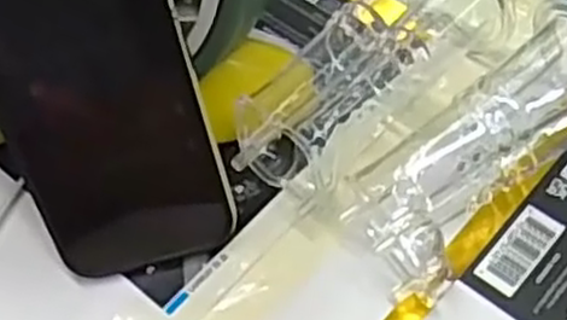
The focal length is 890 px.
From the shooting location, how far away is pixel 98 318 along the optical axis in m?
0.39

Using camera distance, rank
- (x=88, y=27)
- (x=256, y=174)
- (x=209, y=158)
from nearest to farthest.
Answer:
(x=88, y=27) < (x=209, y=158) < (x=256, y=174)

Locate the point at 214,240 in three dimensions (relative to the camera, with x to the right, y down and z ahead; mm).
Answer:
(-30, 36, 397)

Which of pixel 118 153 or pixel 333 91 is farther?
pixel 333 91

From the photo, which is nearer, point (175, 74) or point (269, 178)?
point (175, 74)

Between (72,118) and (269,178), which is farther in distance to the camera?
(269,178)

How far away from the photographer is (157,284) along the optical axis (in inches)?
15.64

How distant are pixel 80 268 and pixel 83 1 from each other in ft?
0.40

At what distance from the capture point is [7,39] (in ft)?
1.09

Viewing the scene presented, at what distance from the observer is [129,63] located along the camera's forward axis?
34.4 centimetres

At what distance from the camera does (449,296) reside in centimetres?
37.5

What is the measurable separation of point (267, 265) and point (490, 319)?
0.10 metres

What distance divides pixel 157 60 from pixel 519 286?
0.579ft

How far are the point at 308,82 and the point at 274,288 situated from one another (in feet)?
0.31

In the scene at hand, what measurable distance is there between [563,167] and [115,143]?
0.20 metres

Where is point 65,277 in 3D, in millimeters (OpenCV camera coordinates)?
(-97, 52, 406)

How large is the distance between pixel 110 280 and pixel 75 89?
0.10 m

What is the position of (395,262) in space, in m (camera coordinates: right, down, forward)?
(0.048, 0.045, 0.385)

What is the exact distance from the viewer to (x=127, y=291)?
397 mm

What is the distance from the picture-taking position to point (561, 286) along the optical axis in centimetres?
37.1

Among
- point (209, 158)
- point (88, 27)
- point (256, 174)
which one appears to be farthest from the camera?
point (256, 174)

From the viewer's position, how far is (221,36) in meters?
0.38

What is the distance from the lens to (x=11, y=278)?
0.41 metres
